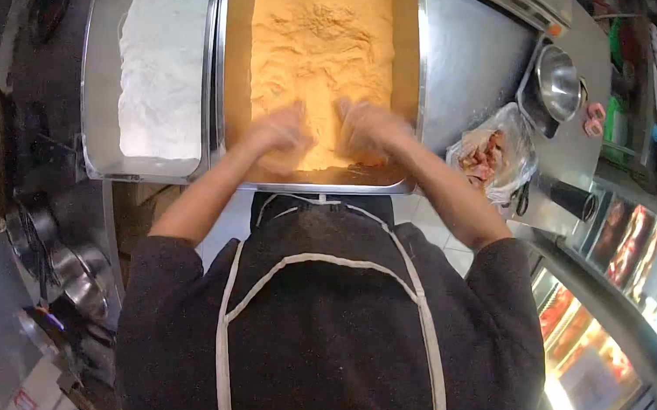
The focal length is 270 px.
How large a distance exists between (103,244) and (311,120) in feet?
2.230

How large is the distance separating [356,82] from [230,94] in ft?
0.812

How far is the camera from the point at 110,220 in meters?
0.570

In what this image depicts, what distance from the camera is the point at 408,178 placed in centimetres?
40.5

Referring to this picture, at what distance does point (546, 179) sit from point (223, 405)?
2.914 feet

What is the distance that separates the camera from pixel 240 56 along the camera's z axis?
0.434 m

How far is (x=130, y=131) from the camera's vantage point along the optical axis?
469 millimetres

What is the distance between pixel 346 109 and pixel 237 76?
0.718ft

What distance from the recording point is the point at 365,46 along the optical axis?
449 mm

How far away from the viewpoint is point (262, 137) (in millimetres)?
376

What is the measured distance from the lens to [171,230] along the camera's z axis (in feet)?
1.022

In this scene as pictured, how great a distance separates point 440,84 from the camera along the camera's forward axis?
512 millimetres

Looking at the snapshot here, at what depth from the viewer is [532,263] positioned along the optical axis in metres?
1.270

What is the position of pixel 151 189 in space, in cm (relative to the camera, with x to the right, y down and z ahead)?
(-66.4, -5.3, 84.9)

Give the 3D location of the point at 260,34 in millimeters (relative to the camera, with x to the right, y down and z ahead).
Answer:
(-130, -336, 438)

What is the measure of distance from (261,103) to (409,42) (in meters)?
0.322

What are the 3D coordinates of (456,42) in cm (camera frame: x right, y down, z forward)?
(30.2, -36.5, 48.0)
